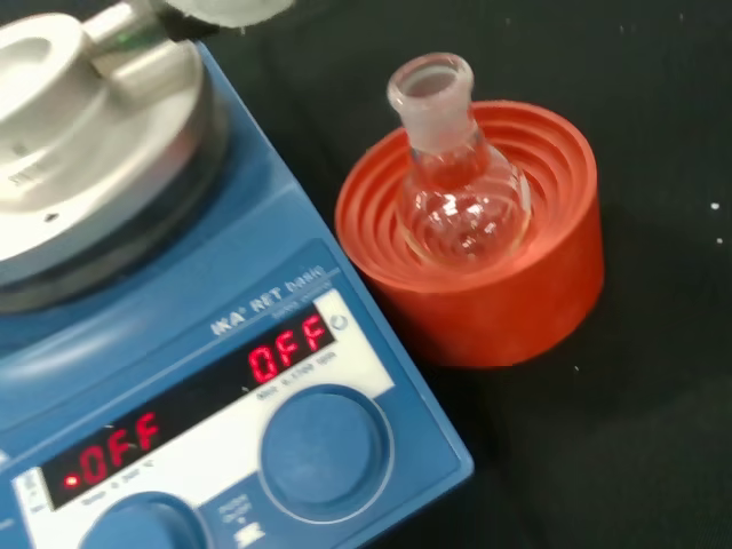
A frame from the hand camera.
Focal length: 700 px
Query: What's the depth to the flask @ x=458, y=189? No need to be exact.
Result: Roughly 24 centimetres from the viewpoint.
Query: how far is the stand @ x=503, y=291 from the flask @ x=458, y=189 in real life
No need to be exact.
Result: roughly 4 centimetres
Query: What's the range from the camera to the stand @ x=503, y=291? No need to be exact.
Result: Roughly 22 centimetres.
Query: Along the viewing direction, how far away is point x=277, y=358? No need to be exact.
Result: I'd say 23 centimetres.
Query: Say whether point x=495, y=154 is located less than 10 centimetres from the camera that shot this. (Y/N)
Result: N
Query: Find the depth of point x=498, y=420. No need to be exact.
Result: The depth is 24 centimetres.
